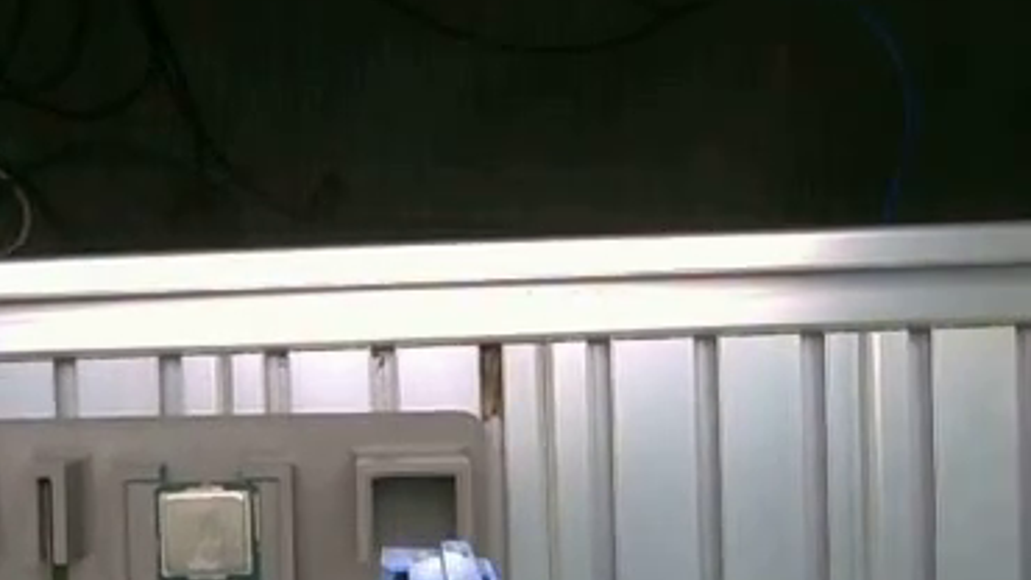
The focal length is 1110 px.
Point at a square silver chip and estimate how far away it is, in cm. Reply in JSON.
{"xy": [204, 522], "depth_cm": 39.2}
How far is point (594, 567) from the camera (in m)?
0.411
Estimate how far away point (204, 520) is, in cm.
39.2
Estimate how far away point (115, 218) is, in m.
1.244
